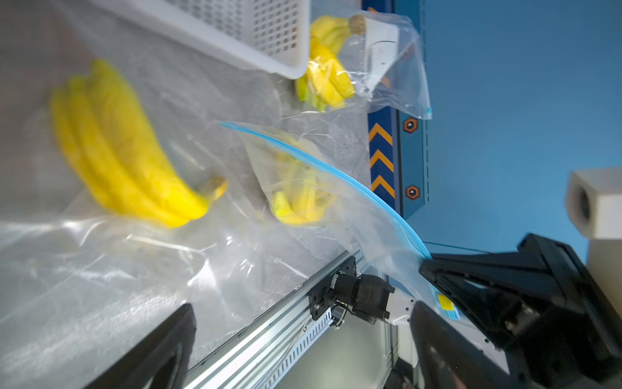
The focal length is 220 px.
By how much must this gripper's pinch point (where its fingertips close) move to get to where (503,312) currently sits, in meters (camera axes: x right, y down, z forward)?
(0.158, 0.039, 0.077)

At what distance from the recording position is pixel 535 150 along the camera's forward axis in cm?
50.8

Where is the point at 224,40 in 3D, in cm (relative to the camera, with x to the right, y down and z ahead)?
(-7.9, -14.0, 21.7)

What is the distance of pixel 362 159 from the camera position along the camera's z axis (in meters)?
0.65

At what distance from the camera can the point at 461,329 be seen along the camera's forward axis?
381 mm

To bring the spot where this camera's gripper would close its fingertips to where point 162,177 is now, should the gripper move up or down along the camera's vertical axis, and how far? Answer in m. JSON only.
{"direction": "up", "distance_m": 0.062}

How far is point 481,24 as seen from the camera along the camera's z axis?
53.3 cm

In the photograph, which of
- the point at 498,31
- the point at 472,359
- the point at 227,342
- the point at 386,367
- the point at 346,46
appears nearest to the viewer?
the point at 472,359

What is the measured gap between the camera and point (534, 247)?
0.19m

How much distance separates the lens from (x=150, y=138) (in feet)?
0.63

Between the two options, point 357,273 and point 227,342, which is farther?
point 357,273

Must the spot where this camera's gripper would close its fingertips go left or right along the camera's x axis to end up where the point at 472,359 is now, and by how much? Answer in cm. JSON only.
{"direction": "right", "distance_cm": 5.0}

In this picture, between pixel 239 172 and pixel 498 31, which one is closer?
pixel 239 172

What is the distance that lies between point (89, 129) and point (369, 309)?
0.51 meters

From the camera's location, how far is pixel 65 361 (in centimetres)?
21.5

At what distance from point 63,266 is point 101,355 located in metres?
0.10

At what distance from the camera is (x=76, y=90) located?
19.4 cm

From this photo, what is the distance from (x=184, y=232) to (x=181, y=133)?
0.12 m

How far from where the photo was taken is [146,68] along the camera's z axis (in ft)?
0.84

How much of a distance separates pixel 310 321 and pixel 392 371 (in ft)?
2.29

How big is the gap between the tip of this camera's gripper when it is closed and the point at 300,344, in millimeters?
460

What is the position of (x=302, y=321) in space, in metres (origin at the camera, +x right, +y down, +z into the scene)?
(-0.004, 0.266, 0.476)

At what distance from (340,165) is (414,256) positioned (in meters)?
0.39

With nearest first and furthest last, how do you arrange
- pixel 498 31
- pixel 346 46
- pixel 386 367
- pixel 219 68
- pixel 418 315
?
pixel 418 315, pixel 219 68, pixel 346 46, pixel 498 31, pixel 386 367

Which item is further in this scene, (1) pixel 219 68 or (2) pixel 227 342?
(2) pixel 227 342

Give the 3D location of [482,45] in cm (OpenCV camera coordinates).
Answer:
(44.0, -33.5, 53.8)

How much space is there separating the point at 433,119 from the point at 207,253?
2.183ft
